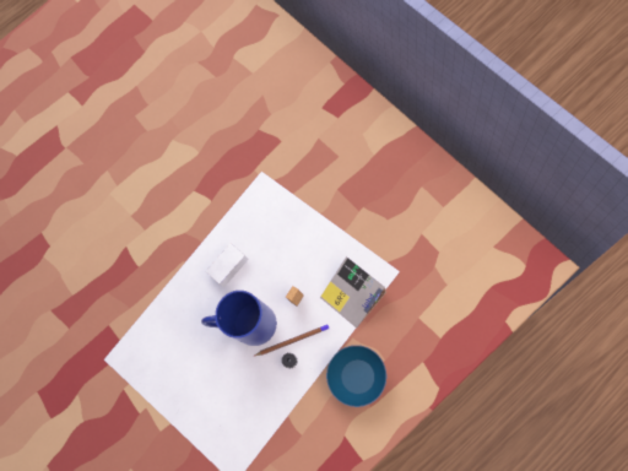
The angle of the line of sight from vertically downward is 19 degrees.
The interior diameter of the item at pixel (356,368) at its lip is 9cm.
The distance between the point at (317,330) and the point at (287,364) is 7cm.
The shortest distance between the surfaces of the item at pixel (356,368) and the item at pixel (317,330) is 5cm.
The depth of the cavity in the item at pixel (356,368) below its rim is 3cm.
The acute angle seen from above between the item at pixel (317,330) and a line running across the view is 20 degrees.
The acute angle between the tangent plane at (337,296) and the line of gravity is 59 degrees.
